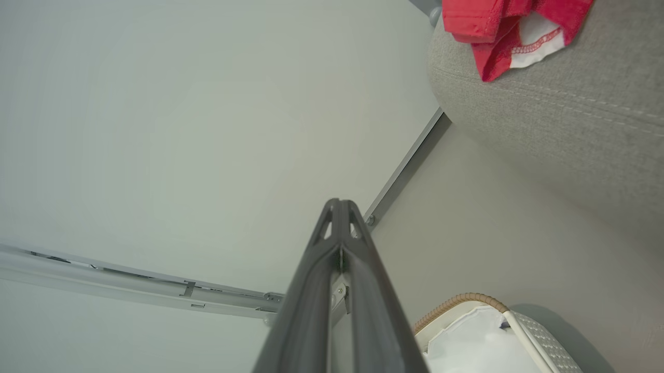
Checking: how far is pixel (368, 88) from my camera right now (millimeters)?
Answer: ~599 mm
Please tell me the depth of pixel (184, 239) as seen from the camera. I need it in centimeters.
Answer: ~72.1 cm
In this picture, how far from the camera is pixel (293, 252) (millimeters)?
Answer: ~825 mm
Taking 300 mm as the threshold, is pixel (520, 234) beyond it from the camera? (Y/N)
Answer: Y
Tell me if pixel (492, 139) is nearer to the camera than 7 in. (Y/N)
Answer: N
